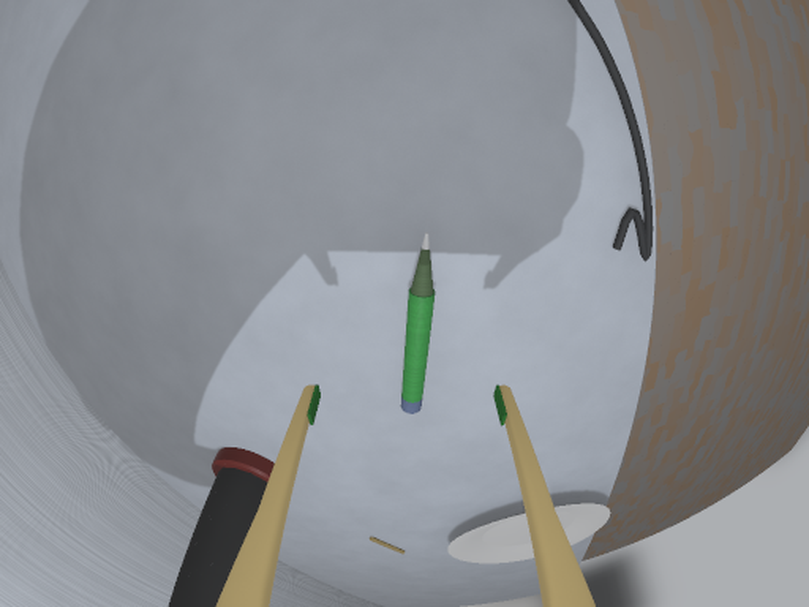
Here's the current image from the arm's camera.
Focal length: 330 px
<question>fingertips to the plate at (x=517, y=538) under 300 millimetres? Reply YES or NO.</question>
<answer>NO</answer>
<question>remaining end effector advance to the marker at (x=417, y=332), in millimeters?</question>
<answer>54</answer>
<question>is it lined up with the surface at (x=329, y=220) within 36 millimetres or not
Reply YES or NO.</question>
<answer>NO</answer>
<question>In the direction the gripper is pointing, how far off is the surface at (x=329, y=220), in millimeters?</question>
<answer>72</answer>
